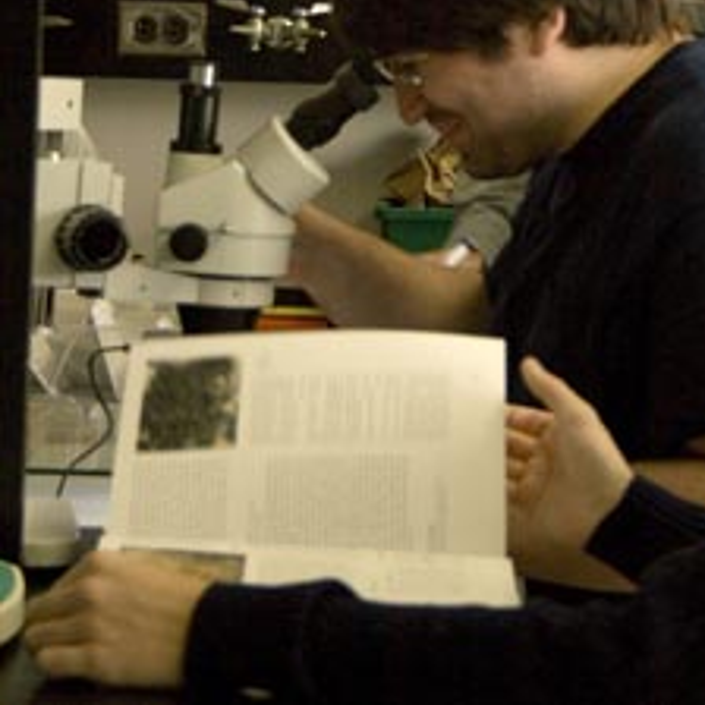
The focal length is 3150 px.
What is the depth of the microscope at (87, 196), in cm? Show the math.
Edge pixels: (83, 83), (78, 287)
Real size ≈ 14.8 cm
Size in the image = √((83 - 78)² + (287 - 83)²) = 204 px
Distance = focal length · real size / size in the image = 3150 · 14.8 / 204 = 228.5 cm
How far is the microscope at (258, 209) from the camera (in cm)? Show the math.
Edge pixels: (349, 64), (242, 328)
Real size ≈ 20.7 cm
Size in the image = √((349 - 242)² + (328 - 64)²) = 285 px
Distance = focal length · real size / size in the image = 3150 · 20.7 / 285 = 228.8 cm
